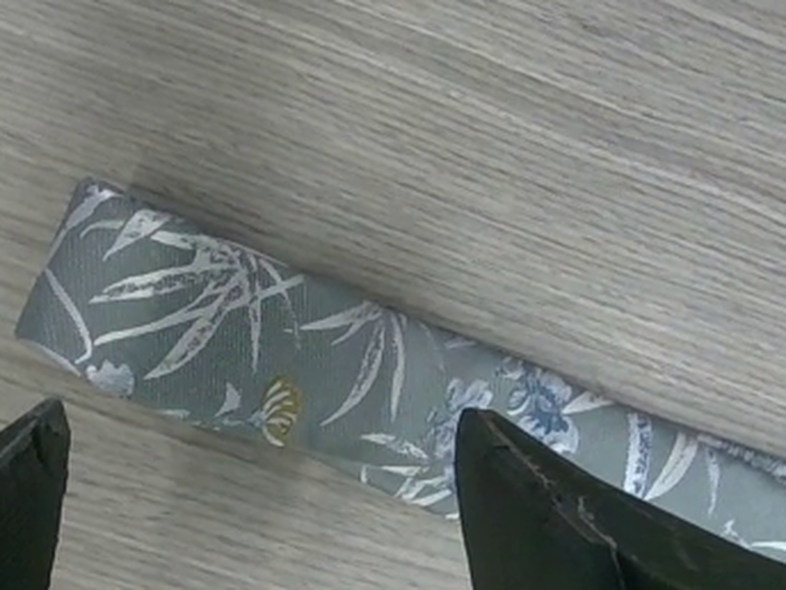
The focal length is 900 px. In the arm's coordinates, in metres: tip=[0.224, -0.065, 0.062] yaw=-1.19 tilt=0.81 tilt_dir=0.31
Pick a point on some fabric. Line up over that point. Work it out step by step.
Fabric: at (179, 319)
Where the gripper would land: (262, 407)
Gap right in the picture ≈ -0.015 m
Gap up in the picture ≈ 0.018 m
Picture right, in the arm's axes = (cos(yaw), sin(yaw)) = (cos(-1.19), sin(-1.19)) = (0.372, -0.928)
Picture up, in the arm's axes = (-sin(yaw), cos(yaw)) = (0.928, 0.372)
Move = gap right * picture right + gap up * picture up = -0.015 * (0.372, -0.928) + 0.018 * (0.928, 0.372) = (0.011, 0.021) m
Goal = tip + move = (0.224, -0.065) + (0.011, 0.021) = (0.235, -0.044) m
Distance to move = sqrt(0.011^2 + 0.021^2) = 0.024 m
Lined up before the move (within 0.02 m)? 0.024 >= 0.02, so no
